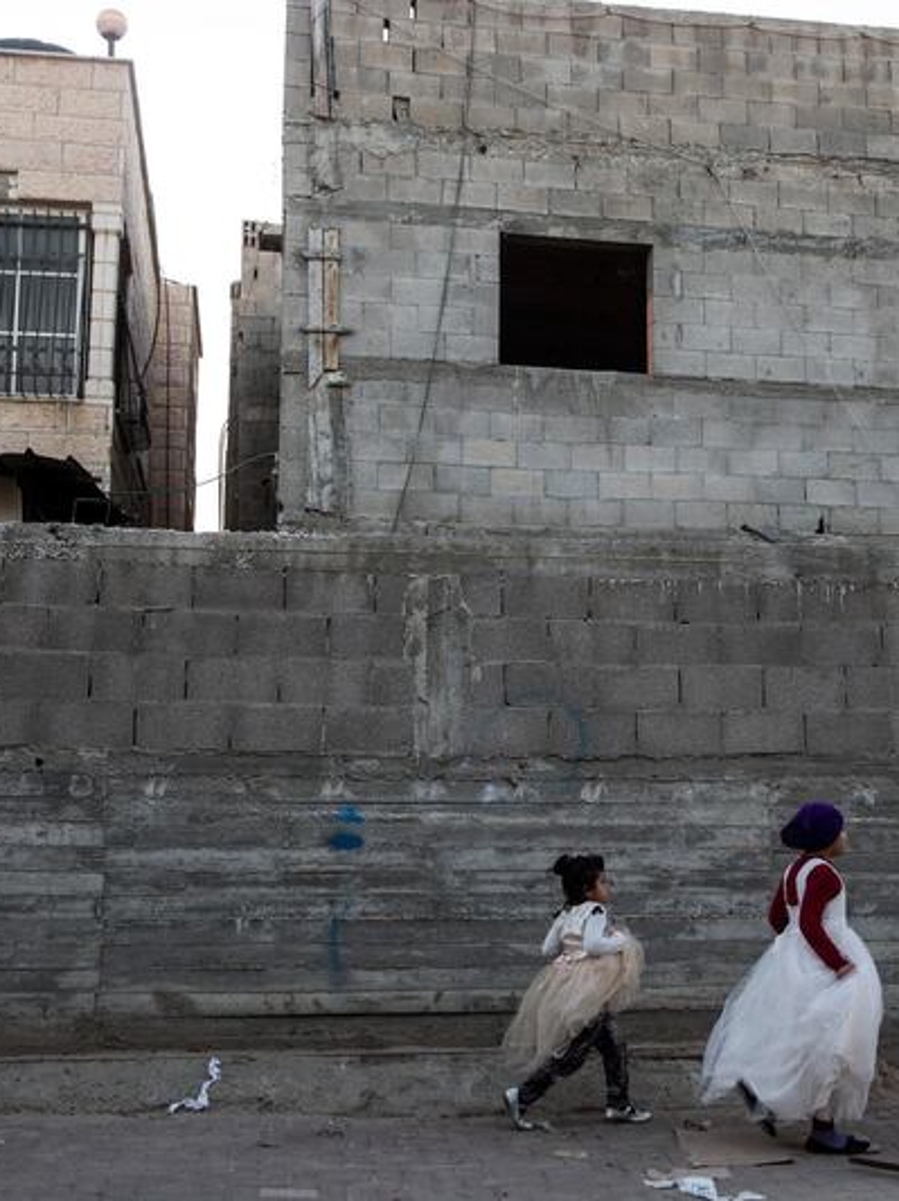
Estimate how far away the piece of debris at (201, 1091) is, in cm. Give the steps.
Edge pixels: (219, 1056), (170, 1114)
Actual size ≈ 34.5 cm
Size in pixels = sqrt((219 - 170)^2 + (1114 - 1056)^2) = 76 px
Focal length ≈ 1590 px
Distance from the camera = focal length * actual size / size in pixels = 1590 * 34.5 / 76 = 721.8 cm
